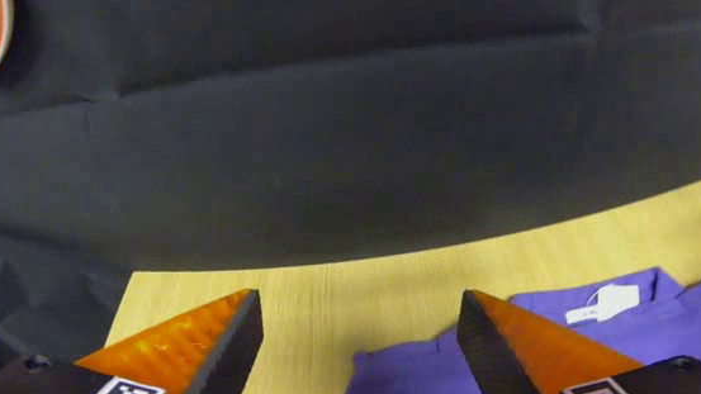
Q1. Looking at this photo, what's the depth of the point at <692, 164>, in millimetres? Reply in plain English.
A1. Seen from the camera, the point at <692, 164> lies at a depth of 359 mm.

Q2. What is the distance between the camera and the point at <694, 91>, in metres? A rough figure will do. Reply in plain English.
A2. The distance from the camera to the point at <694, 91> is 0.25 m.

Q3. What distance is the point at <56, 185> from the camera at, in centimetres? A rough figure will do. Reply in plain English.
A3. From the viewpoint of this photo, the point at <56, 185> is 36 cm away.

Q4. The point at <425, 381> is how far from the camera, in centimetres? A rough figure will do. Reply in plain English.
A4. The point at <425, 381> appears at a camera distance of 35 cm.

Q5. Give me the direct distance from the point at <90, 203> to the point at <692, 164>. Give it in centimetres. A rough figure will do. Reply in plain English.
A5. Between the point at <90, 203> and the point at <692, 164>, the distance is 70 cm.

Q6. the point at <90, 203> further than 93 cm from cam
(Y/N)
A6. N

